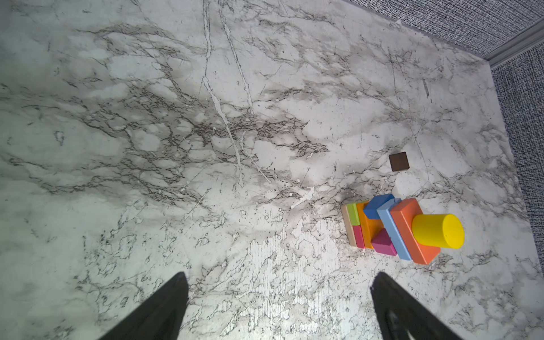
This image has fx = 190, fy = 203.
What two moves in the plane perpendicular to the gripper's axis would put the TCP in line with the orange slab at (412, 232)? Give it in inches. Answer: 5.6 inches right; 2.2 inches down
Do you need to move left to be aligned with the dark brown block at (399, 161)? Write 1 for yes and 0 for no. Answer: 0
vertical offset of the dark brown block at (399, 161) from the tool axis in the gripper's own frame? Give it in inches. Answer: 1.9 inches down
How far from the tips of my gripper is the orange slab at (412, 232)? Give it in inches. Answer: Roughly 7.0 inches
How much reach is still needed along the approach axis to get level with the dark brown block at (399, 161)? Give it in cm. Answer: Roughly 25.7 centimetres
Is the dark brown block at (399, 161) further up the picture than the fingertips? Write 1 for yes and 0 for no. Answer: 1
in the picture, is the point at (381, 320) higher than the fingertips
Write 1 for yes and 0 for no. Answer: 0
